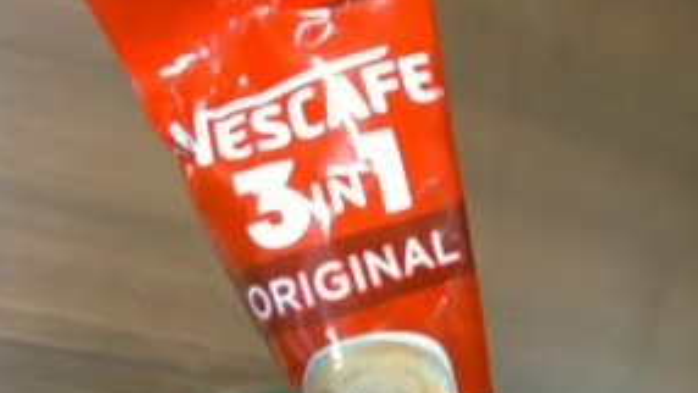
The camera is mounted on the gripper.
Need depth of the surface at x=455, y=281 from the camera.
7.8cm

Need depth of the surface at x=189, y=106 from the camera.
7.8cm

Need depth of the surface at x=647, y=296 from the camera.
40.6cm

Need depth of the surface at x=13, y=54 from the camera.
33.8cm

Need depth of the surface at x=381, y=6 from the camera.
7.6cm

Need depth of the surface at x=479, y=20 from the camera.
40.0cm

